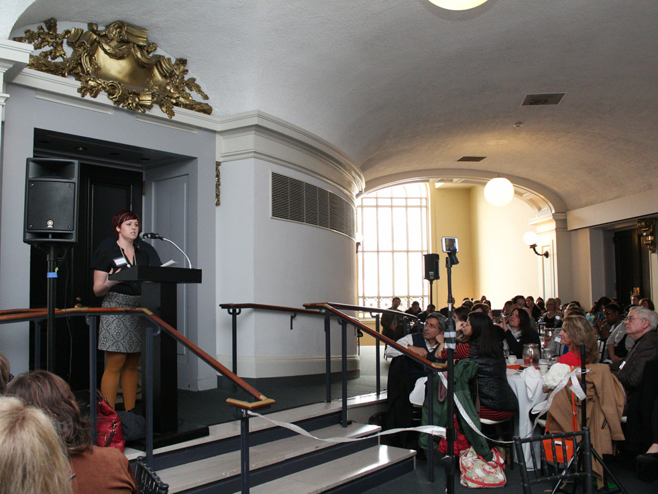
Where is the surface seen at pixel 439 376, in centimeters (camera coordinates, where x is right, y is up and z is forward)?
(79, -93, 409)

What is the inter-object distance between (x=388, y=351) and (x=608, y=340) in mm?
2569

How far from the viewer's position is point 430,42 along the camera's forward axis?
5.91 meters

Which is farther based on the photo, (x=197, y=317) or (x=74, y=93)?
(x=197, y=317)

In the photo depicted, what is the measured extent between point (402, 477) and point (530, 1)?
4321 millimetres

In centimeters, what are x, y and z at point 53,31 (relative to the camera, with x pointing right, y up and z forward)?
(-219, 171, 445)

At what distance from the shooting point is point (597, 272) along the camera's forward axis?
40.2 ft

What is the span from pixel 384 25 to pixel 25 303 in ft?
13.2

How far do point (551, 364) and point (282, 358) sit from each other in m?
2.52

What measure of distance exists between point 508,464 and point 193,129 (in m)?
4.01

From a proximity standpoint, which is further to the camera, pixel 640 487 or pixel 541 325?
pixel 541 325

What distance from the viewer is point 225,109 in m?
5.70

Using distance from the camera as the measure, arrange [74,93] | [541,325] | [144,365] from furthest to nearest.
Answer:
[541,325]
[74,93]
[144,365]

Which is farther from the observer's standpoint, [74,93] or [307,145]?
[307,145]

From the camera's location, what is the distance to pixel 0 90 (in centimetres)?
374

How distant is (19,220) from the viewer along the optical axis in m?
4.09

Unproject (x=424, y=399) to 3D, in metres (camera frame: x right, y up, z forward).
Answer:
(0.73, -1.16, 4.31)

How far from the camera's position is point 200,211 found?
551 centimetres

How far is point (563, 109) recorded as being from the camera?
8.14m

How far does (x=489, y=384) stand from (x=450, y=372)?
933mm

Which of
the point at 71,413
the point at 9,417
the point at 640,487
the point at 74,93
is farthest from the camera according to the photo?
the point at 74,93

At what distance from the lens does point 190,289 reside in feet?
18.2

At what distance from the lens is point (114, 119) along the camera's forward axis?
4.81 m
